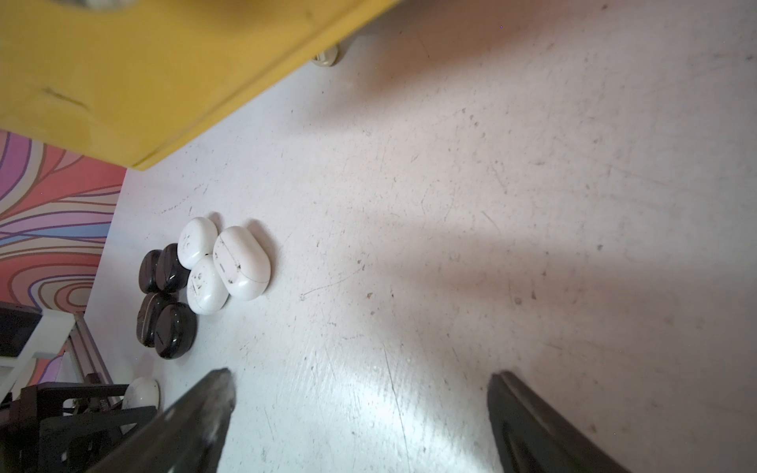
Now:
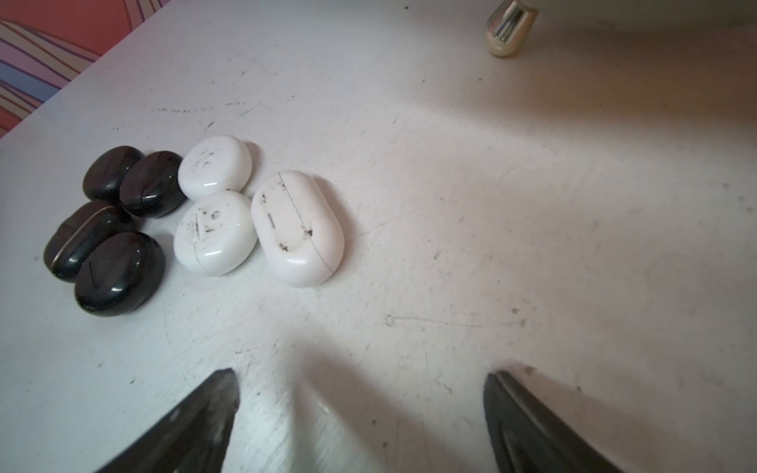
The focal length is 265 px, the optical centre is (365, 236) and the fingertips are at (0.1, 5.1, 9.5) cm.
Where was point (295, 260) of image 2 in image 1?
[239, 286]
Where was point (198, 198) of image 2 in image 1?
[192, 268]
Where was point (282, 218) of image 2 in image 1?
[226, 264]
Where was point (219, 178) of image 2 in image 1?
[198, 249]
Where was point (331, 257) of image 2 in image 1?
[258, 275]
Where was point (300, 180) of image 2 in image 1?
[231, 233]
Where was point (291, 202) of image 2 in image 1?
[228, 251]
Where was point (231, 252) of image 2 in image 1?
[216, 293]
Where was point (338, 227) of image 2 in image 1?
[260, 252]
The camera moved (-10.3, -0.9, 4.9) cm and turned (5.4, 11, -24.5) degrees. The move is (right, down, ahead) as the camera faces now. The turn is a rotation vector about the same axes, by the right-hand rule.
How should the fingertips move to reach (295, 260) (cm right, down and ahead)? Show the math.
Match in image 1: (239, 286)
Lens distortion: small
Corrected for the turn = (239, 286) rotated by (-5.4, -11, 24.5) degrees = (151, 243)
Shift in x = 151 - 295 = -144 px
Pixels from centre = 151 - 365 = -214 px
Depth = (focal length · move right - pixels from centre · move ahead) / shift = (265 · (-10.3) - (-214) · 4.9) / (-144) = (-2729.5 - (-1048.6)) / (-144) = -1680.9 / (-144) = 11.7 cm
Right of the camera = (x - centre x) · depth / focal length = (295 - 365) · 11.7 / 265 = -3.1 cm
Down from the camera = (y - centre y) · depth / focal length = (260 - 236) · 11.7 / 265 = 1.1 cm
Offset = (right, down, depth) - fingertips = (-3.1, 1.1, 11.7) - (0.1, 5.1, 9.5) = (-3.2, -4.0, 2.2) cm
Between the fingers? no
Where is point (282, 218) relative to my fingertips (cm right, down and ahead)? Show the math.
Match in image 1: (226, 264)
Lens distortion: small
Corrected for the turn = (226, 264) rotated by (-5.4, -11, 24.5) degrees = (149, 214)
Shift in x = 149 - 282 = -133 px
Pixels from centre = 149 - 365 = -216 px
Depth = (focal length · move right - pixels from centre · move ahead) / shift = (265 · (-10.3) - (-216) · 4.9) / (-133) = (-2729.5 - (-1058.4)) / (-133) = -1671.1 / (-133) = 12.6 cm
Right of the camera = (x - centre x) · depth / focal length = (282 - 365) · 12.6 / 265 = -3.9 cm
Down from the camera = (y - centre y) · depth / focal length = (218 - 236) · 12.6 / 265 = -0.9 cm
Offset = (right, down, depth) - fingertips = (-3.9, -0.9, 12.6) - (0.1, 5.1, 9.5) = (-4.0, -6.0, 3.1) cm
Between the fingers? no
